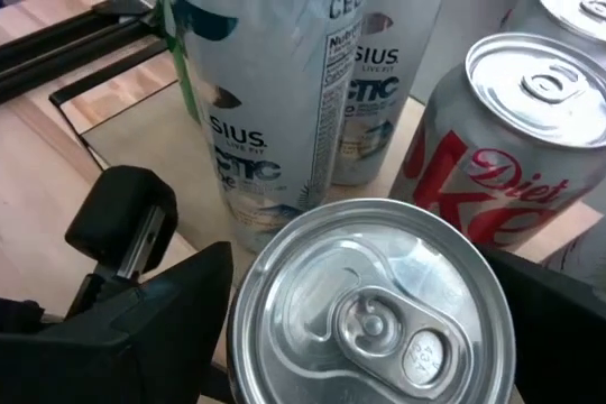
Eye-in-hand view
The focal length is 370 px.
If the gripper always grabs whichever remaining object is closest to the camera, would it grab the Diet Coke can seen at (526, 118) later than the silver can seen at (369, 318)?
yes
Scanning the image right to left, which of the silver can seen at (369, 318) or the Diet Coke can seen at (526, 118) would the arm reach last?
the silver can
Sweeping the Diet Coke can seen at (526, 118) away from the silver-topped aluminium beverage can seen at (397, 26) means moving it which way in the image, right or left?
right
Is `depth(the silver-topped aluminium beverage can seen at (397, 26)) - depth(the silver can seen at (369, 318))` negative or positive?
positive
